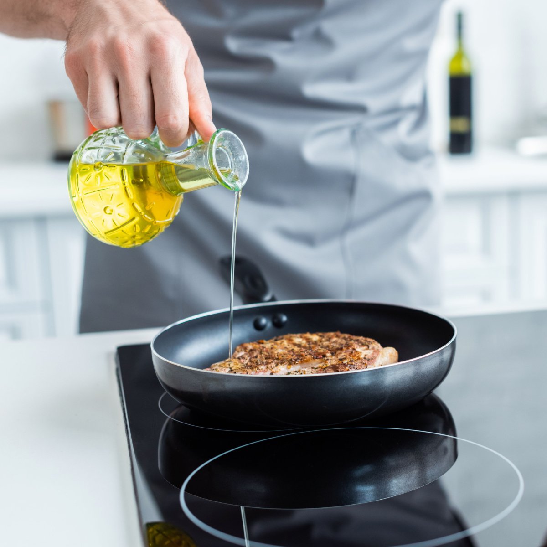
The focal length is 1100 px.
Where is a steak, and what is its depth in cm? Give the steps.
Location: (307, 355)
Opposite edges: (207, 368), (395, 350)
Apparent size = sqrt((395 - 207)^2 + (368 - 350)^2) = 189 px
Actual size: about 16.0 cm
Distance from the camera = focal length * actual size / apparent size = 1100 * 16.0 / 189 = 93.1 cm
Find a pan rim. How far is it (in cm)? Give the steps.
Location: (298, 302)
Opposite edges: (150, 344), (456, 331)
Apparent size = sqrt((456 - 150)^2 + (344 - 331)^2) = 306 px
Actual size: about 28.6 cm
Distance from the camera = focal length * actual size / apparent size = 1100 * 28.6 / 306 = 102.8 cm
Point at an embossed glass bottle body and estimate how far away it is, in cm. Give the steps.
Location: (145, 181)
Opposite edges: (71, 199), (245, 155)
Apparent size = sqrt((245 - 71)^2 + (199 - 155)^2) = 179 px
Actual size: about 15.5 cm
Distance from the camera = focal length * actual size / apparent size = 1100 * 15.5 / 179 = 95.3 cm
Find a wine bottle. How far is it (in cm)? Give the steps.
Location: (460, 96)
Opposite edges: (459, 11), (460, 152)
Apparent size = sqrt((460 - 459)^2 + (152 - 11)^2) = 141 px
Actual size: about 29.5 cm
Distance from the camera = focal length * actual size / apparent size = 1100 * 29.5 / 141 = 230.1 cm
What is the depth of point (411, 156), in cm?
143.3
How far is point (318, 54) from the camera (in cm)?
133.7
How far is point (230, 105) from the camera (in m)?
1.34
